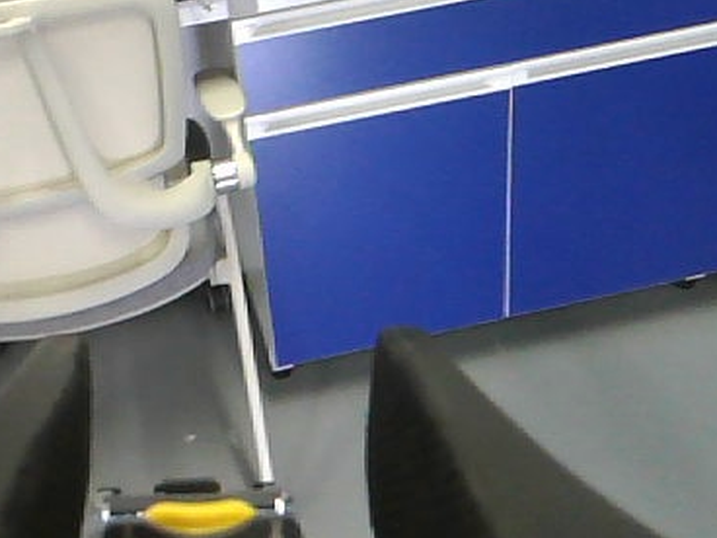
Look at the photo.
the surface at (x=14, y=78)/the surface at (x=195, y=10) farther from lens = the surface at (x=195, y=10)
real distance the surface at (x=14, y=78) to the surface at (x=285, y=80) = 0.45 m
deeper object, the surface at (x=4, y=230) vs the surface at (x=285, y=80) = the surface at (x=285, y=80)
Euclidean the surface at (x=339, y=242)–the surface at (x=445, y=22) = 0.38 m
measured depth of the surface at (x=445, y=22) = 1.34 m
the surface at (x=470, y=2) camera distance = 1.33 m
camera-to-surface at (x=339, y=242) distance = 1.51 m
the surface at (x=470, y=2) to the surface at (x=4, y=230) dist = 0.70 m
